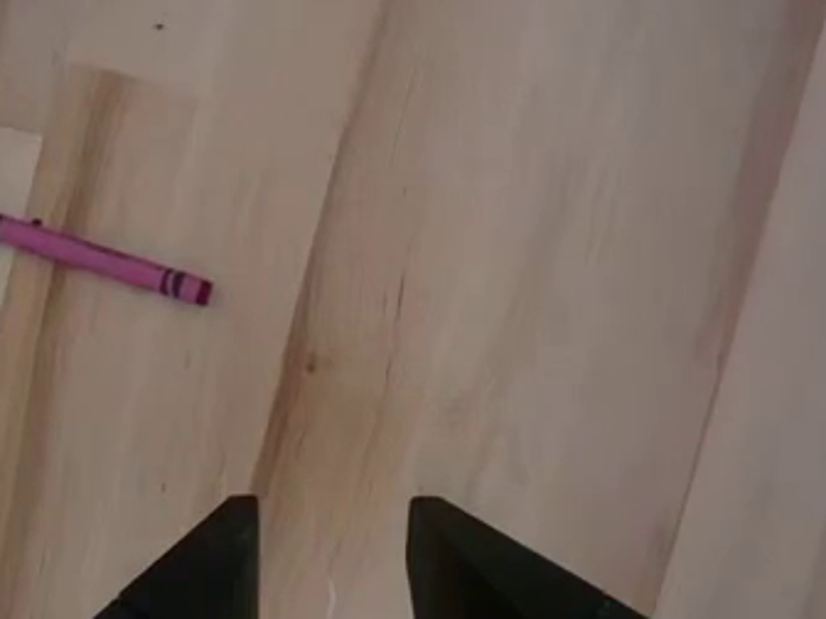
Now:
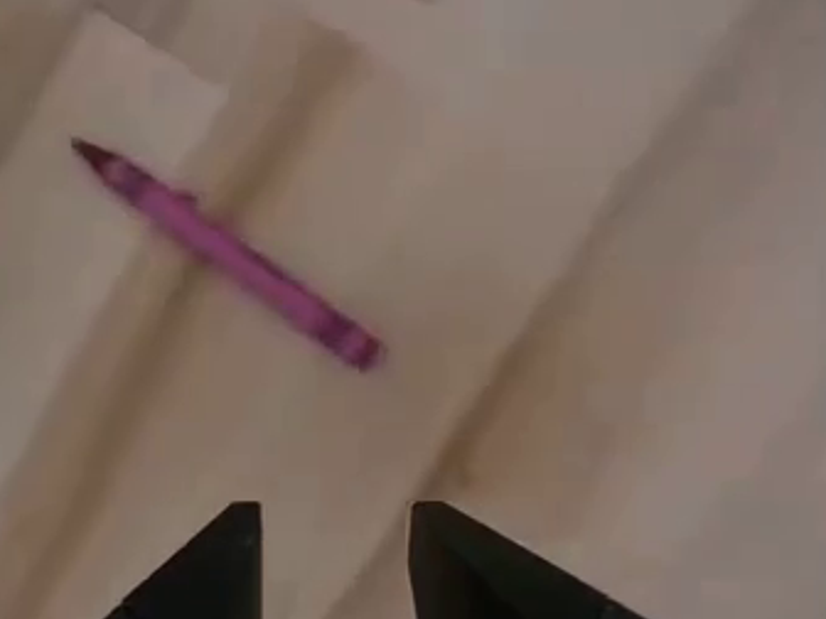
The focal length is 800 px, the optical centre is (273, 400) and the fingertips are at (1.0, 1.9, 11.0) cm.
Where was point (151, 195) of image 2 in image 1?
[7, 228]
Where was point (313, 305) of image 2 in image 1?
[153, 269]
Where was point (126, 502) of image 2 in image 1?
[60, 472]
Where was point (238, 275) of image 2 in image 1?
[91, 265]
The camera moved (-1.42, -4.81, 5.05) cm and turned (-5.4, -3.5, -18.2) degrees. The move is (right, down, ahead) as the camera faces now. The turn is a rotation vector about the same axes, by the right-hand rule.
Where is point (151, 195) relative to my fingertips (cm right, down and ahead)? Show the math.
In image 1: (7, 228)
Lens distortion: small
Corrected for the turn = (7, 228) rotated by (5.4, 3.5, 18.2) degrees = (132, 83)
Parallax in y = 83 - 195 = -112 px
Pixels from centre = 83 - 400 = -317 px
Depth = (focal length × move down - pixels from centre × move ahead) / parallax = (800 × (-4.81) - (-317) × 5.05) / (-112) = (-3848 - (-1600.85)) / (-112) = -2247.15 / (-112) = 20.1 cm
Right of the camera = (x - centre x) × depth / focal length = (151 - 273) × 20.1 / 800 = -3.1 cm
Down from the camera = (y - centre y) × depth / focal length = (195 - 400) × 20.1 / 800 = -5.2 cm
Offset = (right, down, depth) - fingertips = (-3.1, -5.2, 20.1) - (1.0, 1.9, 11.0) = (-4.1, -7.1, 9.1) cm
Between the fingers? no
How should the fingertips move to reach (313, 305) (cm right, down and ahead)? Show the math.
In image 1: (153, 269)
Lens distortion: small
Corrected for the turn = (153, 269) rotated by (5.4, 3.5, 18.2) degrees = (259, 168)
Parallax in y = 168 - 305 = -137 px
Pixels from centre = 168 - 400 = -232 px
Depth = (focal length × move down - pixels from centre × move ahead) / parallax = (800 × (-4.81) - (-232) × 5.05) / (-137) = (-3848 - (-1171.6)) / (-137) = -2676.4 / (-137) = 19.5 cm
Right of the camera = (x - centre x) × depth / focal length = (313 - 273) × 19.5 / 800 = 1.0 cm
Down from the camera = (y - centre y) × depth / focal length = (305 - 400) × 19.5 / 800 = -2.3 cm
Offset = (right, down, depth) - fingertips = (1.0, -2.3, 19.5) - (1.0, 1.9, 11.0) = (0.0, -4.2, 8.5) cm
Between the fingers? no
